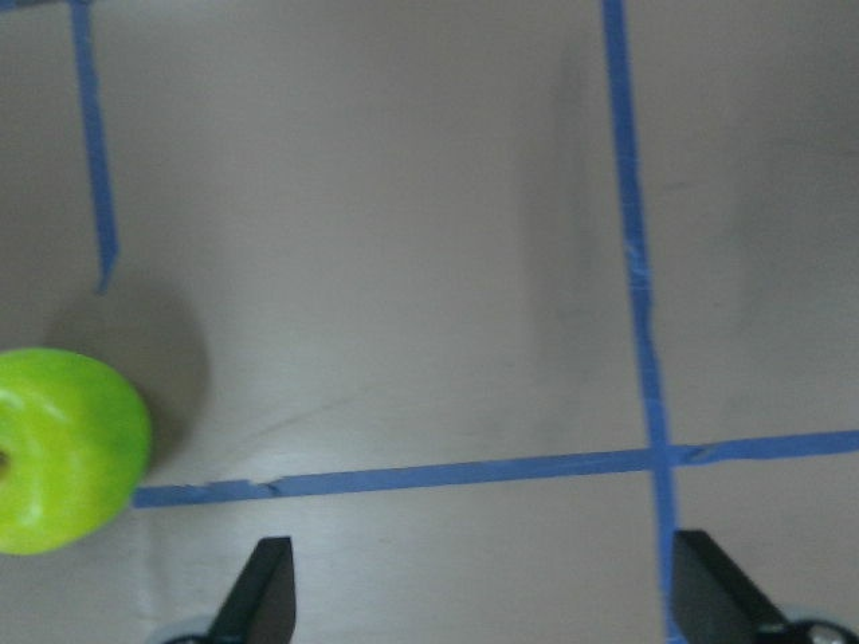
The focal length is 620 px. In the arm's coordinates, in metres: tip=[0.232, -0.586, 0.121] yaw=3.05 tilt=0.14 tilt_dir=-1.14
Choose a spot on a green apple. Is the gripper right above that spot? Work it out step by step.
Green apple: pixel (75, 435)
Spot straight below the gripper: (479, 451)
Offset right in the picture ≈ -0.154 m
Offset up in the picture ≈ 0.018 m
Picture right, in the arm's axes = (cos(yaw), sin(yaw)) = (cos(3.05), sin(3.05)) = (-0.996, 0.091)
Picture up, in the arm's axes = (-sin(yaw), cos(yaw)) = (-0.091, -0.996)
Move = offset right * picture right + offset up * picture up = -0.154 * (-0.996, 0.091) + 0.018 * (-0.091, -0.996) = (0.152, -0.032) m
Target = tip + move = (0.232, -0.586) + (0.152, -0.032) = (0.384, -0.618) m
Length of the move = sqrt(0.152^2 + (-0.032)^2) = 0.155 m
Lined up (within 0.02 m)? 0.155 >= 0.02, so no
